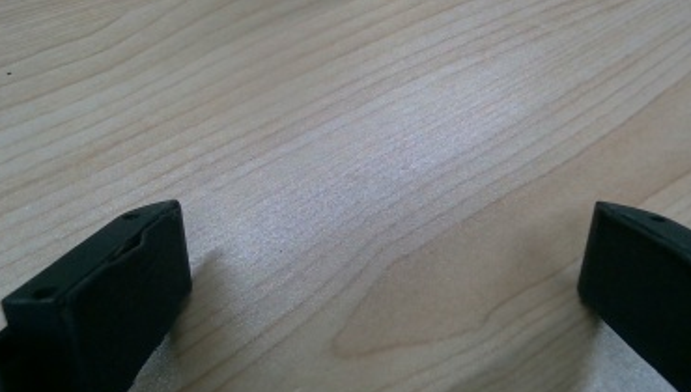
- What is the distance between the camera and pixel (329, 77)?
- 0.126m.
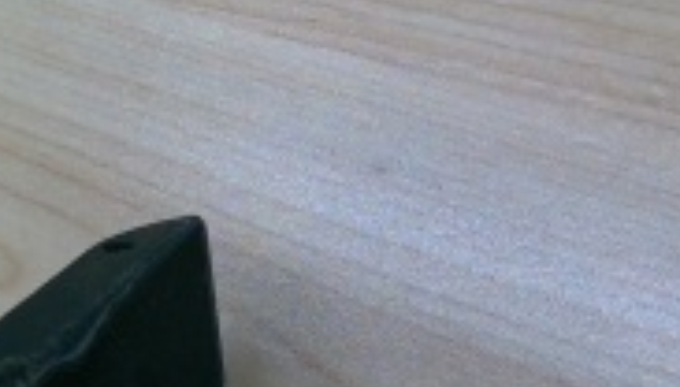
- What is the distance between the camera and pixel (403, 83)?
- 0.123m.
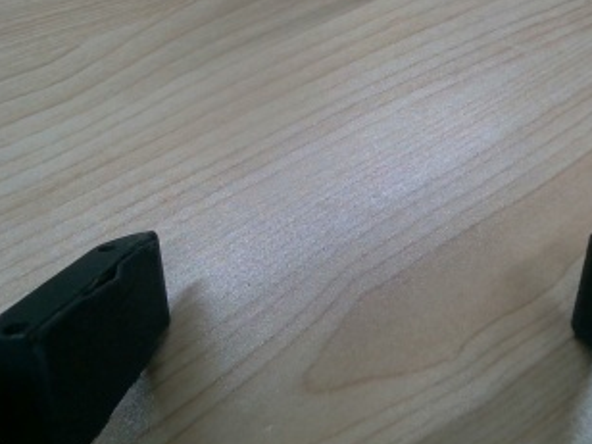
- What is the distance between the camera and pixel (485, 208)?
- 0.108m.
